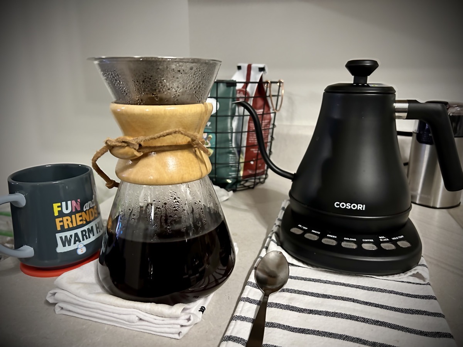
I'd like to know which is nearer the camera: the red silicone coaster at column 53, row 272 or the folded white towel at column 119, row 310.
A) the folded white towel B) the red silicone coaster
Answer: A
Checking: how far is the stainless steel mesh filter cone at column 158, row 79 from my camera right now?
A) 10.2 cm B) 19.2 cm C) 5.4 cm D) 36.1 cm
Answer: D
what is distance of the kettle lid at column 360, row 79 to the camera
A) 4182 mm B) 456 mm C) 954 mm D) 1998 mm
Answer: B
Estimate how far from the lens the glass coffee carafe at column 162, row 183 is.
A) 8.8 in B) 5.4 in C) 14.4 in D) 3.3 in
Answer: C
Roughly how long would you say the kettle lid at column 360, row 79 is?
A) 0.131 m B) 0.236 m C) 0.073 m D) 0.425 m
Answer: C
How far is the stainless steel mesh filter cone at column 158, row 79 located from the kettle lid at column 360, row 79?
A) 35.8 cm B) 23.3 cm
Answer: B
